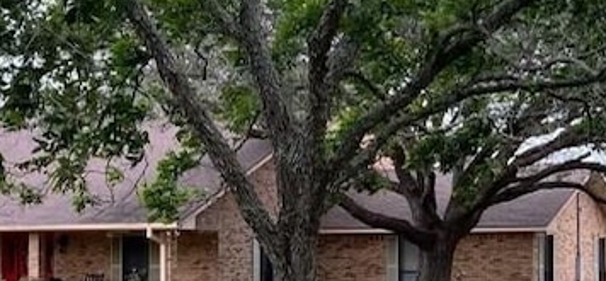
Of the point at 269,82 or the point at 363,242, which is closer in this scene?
the point at 269,82

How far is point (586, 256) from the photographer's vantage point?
36.9 meters

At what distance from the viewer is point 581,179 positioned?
3518 cm

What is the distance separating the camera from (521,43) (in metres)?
12.6

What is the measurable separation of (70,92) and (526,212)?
69.5ft

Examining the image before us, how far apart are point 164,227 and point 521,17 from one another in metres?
17.0

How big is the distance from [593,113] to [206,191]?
15.5m

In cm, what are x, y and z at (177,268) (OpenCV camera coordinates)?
(-273, 279, 3092)

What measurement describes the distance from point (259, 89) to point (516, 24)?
2.38 m

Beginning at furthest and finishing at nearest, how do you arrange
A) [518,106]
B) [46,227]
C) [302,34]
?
1. [46,227]
2. [518,106]
3. [302,34]

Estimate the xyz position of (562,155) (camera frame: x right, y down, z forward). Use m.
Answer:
(5.01, 0.29, 27.45)

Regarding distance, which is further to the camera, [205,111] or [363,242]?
[363,242]

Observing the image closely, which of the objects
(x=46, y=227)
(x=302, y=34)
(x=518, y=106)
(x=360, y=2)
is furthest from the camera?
(x=46, y=227)

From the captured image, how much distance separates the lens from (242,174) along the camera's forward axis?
12333 mm

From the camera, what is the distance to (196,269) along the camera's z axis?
102ft

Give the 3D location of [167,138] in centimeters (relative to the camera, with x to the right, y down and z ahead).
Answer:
(-321, -4, 3347)

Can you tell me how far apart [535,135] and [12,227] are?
42.2 feet

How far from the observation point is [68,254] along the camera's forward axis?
32434mm

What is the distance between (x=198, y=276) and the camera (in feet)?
101

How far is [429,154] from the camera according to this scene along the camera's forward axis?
630 inches

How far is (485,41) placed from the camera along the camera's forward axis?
1172 cm

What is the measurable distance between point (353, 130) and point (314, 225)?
2.93 feet
